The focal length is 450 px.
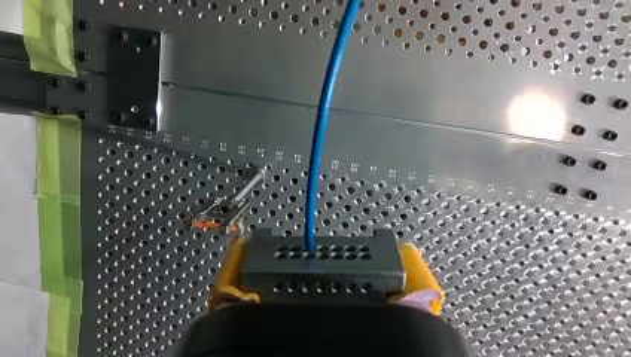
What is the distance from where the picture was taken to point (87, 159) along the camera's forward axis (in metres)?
0.490

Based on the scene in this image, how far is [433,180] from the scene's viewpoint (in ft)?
1.514

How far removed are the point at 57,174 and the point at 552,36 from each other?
52.7 centimetres

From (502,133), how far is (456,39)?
4.01 inches

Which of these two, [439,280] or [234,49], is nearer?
[234,49]

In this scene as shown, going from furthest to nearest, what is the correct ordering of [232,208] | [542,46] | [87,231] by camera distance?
[87,231] > [542,46] > [232,208]

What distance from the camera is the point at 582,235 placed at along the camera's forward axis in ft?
1.520

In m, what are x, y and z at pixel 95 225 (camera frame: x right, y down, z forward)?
(-0.251, 0.039, 0.509)

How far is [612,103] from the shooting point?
0.426 m

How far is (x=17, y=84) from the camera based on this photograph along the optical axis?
48.1 centimetres

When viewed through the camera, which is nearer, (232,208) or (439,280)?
(232,208)

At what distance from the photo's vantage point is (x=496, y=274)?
0.483 metres

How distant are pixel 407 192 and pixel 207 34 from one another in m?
0.256

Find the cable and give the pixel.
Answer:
(320, 149)

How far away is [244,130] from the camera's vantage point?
18.32 inches

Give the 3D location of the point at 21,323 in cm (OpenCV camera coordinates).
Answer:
(-36.8, 16.5, 55.7)

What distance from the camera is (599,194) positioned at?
0.450 meters

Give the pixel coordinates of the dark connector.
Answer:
(320, 258)

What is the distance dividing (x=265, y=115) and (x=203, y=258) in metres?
0.178
